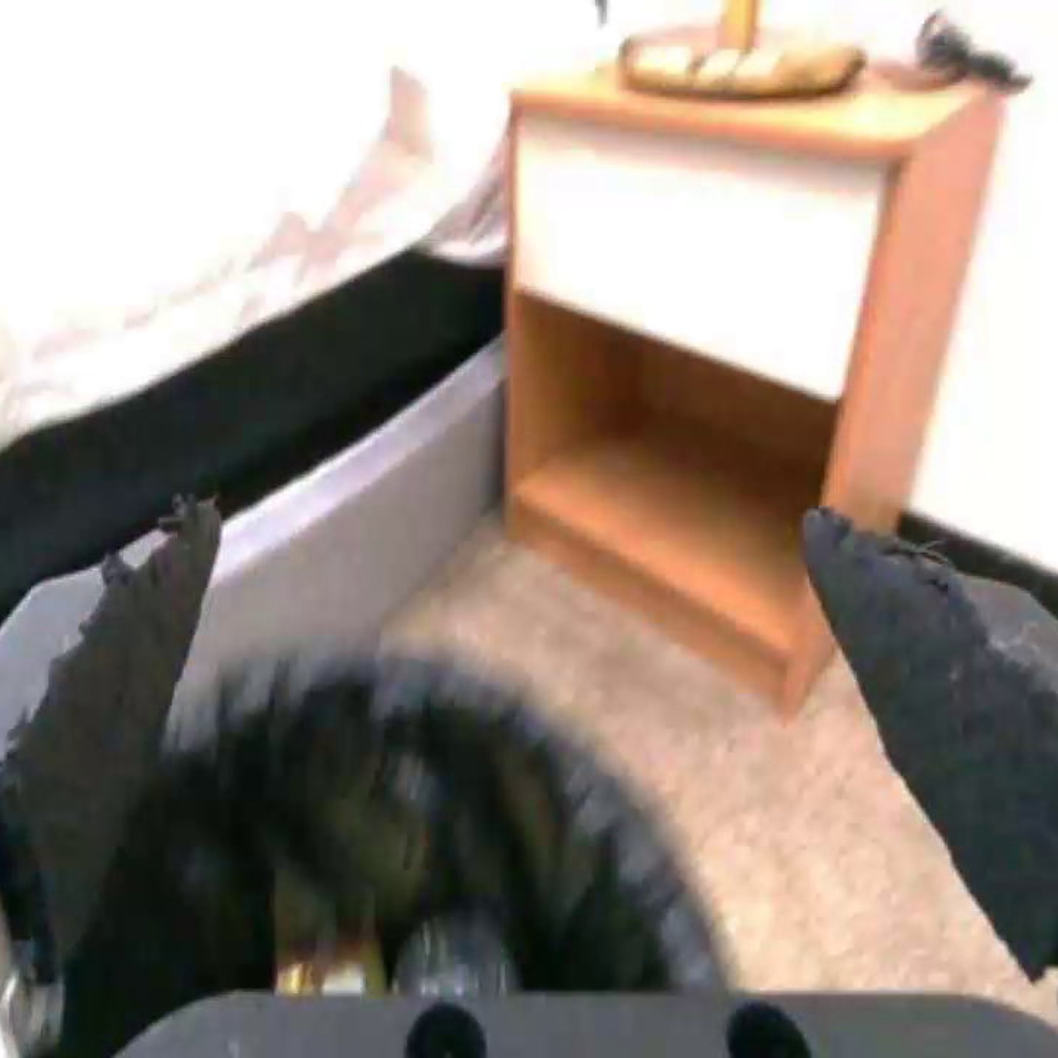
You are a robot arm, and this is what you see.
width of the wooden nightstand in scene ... 477 mm
